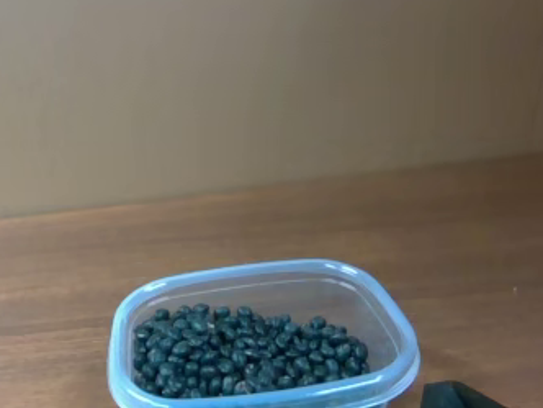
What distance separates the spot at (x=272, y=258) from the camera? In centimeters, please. Around 50.0 cm
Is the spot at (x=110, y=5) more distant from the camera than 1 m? Nope
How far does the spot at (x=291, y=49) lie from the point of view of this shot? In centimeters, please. Around 60.6 cm
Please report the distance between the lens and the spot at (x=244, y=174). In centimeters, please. Around 65.3 cm
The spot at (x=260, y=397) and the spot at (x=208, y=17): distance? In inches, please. Around 17.3 in
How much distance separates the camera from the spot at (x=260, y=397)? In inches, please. Around 9.6 in
